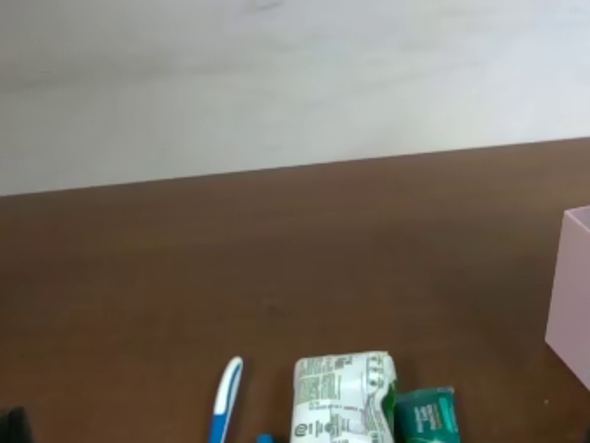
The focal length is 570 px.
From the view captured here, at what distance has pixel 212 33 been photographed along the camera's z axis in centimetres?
56.0

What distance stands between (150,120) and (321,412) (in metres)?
0.42

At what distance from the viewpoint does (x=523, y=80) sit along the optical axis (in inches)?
22.74

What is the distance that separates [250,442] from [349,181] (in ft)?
1.08

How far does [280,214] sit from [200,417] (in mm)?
243

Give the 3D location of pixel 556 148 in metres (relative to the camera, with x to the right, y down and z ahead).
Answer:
(0.277, -0.077, 0.588)

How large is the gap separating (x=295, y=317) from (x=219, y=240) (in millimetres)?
134

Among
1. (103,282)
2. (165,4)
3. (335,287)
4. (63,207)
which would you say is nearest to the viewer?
(335,287)

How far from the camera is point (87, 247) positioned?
0.52 meters

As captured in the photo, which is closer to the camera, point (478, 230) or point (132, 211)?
point (478, 230)

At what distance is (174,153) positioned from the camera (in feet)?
2.04

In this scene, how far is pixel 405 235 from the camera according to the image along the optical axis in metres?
0.47

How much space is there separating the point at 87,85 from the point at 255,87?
0.17 meters

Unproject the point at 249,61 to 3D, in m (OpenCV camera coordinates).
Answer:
(-0.046, -0.160, 0.573)

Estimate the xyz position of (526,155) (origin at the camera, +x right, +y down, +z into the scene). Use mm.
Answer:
(243, -69, 584)

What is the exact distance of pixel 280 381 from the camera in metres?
0.34

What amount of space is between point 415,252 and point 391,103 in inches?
8.13

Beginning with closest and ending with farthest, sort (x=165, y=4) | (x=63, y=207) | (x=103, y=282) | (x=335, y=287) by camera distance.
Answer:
(x=335, y=287) → (x=103, y=282) → (x=165, y=4) → (x=63, y=207)

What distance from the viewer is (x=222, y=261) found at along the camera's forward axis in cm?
47.1

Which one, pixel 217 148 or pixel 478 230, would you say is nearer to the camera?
pixel 478 230

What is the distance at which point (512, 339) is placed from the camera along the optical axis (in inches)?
13.71

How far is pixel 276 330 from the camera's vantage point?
1.263 ft

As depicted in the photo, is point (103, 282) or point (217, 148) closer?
point (103, 282)
